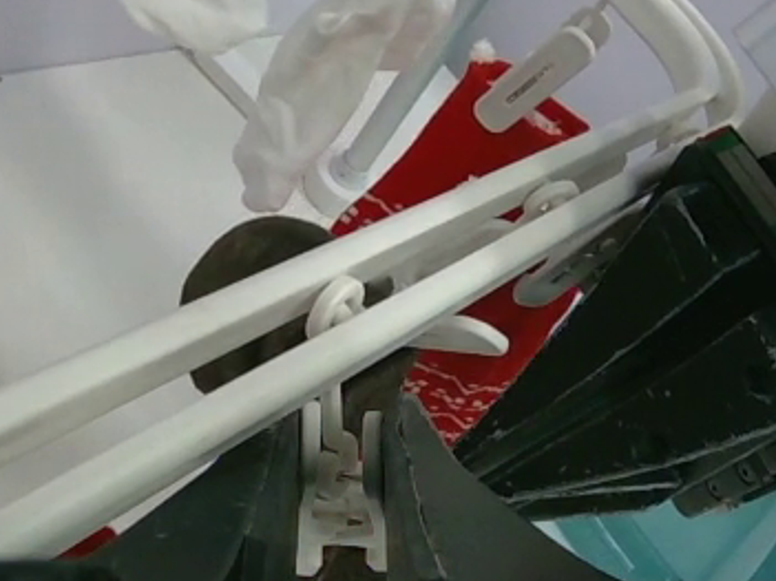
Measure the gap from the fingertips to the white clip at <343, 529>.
about 2.0 centimeters
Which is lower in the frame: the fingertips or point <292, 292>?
the fingertips
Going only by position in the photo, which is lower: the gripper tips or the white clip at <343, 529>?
the white clip at <343, 529>
